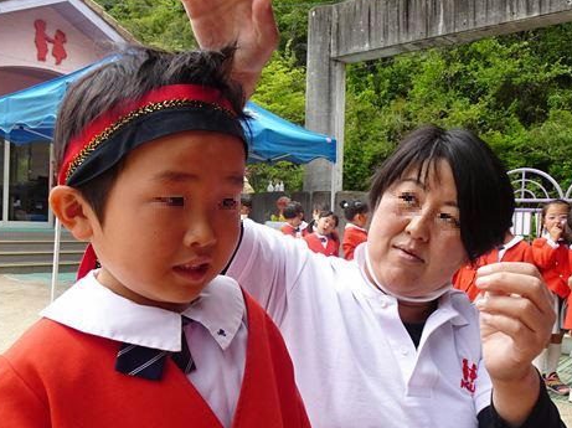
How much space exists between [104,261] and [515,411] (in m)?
0.76

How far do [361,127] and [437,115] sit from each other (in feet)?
7.24

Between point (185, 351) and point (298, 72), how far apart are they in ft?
47.6

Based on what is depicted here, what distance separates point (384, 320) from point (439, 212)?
0.27 m

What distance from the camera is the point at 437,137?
1322 millimetres

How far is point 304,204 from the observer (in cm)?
900

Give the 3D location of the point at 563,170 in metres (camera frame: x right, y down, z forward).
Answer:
(6.61, -1.03, 13.40)

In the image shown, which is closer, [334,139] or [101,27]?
[334,139]

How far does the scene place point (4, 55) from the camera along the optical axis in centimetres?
1055

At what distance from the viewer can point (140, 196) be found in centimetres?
86

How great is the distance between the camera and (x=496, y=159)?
4.23 ft

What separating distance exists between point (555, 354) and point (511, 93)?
12.6 meters

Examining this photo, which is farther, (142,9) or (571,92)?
(142,9)

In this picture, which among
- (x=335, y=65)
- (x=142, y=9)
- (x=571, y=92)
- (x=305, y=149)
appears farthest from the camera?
(x=142, y=9)

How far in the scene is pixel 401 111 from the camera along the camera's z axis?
1536 centimetres

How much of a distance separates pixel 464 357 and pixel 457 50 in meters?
16.6

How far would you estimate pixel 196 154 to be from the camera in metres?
0.88

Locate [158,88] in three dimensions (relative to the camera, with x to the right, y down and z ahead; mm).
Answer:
(-203, -199, 918)

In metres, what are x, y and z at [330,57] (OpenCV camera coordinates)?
(0.67, -2.32, 8.50)

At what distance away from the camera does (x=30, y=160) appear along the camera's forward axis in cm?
1207

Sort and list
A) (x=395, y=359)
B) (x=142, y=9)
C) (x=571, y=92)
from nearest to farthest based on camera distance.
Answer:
(x=395, y=359) < (x=571, y=92) < (x=142, y=9)

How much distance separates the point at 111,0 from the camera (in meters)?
21.8

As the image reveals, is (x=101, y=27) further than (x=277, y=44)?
Yes
